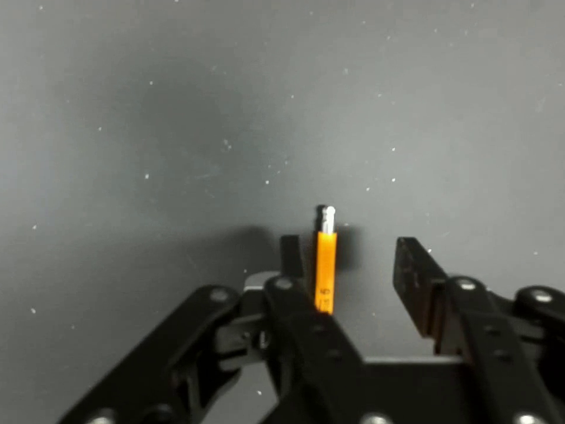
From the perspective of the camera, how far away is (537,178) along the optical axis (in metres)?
0.210

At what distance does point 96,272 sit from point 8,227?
3.7 centimetres

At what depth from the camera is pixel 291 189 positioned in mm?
187

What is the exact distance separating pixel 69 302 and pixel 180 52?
11.1cm

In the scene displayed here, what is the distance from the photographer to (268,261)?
0.619ft

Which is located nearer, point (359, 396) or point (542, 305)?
point (359, 396)

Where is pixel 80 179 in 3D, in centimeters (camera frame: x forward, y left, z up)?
(16.9, 8.0, 1.3)

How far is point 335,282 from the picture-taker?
19.6 cm

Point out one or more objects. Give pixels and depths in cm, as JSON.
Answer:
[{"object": "table", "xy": [272, 118], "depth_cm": 18.1}]

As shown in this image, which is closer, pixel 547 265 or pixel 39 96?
pixel 39 96

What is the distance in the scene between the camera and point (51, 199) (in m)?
0.168

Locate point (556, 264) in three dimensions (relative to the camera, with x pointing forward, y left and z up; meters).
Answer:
(0.219, -0.137, -0.026)

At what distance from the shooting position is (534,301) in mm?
118

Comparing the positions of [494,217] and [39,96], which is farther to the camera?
[494,217]

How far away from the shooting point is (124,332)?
0.180 m

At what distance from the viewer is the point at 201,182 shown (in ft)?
0.587

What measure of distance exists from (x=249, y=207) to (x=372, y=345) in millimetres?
88

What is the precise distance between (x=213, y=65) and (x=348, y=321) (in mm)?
127
